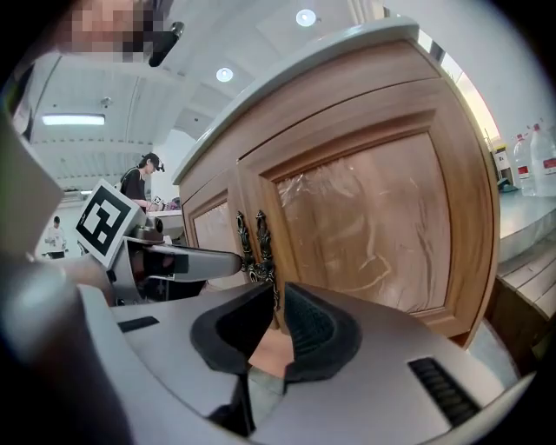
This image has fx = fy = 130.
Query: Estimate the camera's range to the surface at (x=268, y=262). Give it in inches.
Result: I'd say 6.2 in.
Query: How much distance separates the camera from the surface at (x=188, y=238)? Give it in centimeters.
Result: Close to 33.2 cm.
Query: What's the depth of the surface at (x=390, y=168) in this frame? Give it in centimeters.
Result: Around 9.5 cm.
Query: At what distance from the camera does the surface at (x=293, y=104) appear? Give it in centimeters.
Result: It's 13.1 cm away.
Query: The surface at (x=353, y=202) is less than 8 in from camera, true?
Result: yep
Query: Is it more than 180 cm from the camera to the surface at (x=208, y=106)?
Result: yep
